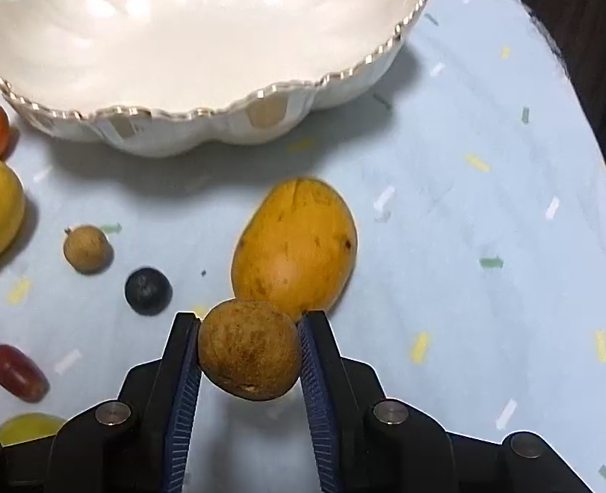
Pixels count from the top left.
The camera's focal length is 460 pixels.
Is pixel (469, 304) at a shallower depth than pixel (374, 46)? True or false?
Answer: true
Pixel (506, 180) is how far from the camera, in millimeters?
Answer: 236 millimeters
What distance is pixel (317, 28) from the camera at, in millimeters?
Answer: 296 millimeters
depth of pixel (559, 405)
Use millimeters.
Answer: 176 millimeters
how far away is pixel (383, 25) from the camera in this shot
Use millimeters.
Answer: 250 millimeters
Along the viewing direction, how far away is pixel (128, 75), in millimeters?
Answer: 272 millimeters
